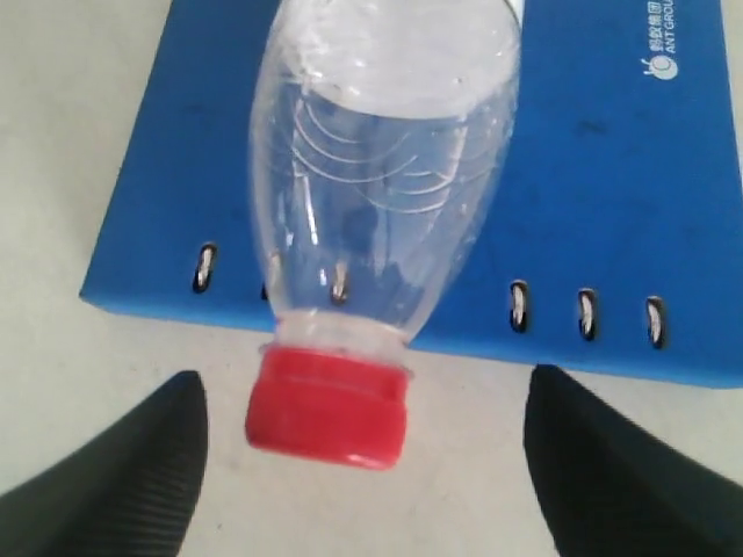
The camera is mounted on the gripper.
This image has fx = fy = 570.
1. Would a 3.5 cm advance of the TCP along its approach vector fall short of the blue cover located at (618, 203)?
Yes.
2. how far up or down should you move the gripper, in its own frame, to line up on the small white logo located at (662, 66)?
Move 0.065 m up.
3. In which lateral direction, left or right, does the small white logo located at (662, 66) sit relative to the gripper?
Right, I think.
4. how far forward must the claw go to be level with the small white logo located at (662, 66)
0.101 m forward.
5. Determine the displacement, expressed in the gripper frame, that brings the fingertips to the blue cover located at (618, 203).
Shift 0.074 m right, 0.027 m up and 0.067 m forward.
